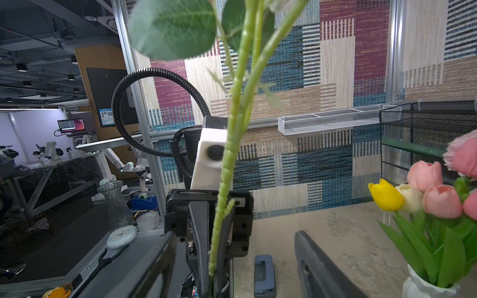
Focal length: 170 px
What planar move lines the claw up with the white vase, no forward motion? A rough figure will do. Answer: 0.28 metres to the right and 0.22 metres down
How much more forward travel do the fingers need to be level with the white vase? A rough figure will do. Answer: around 0.08 metres
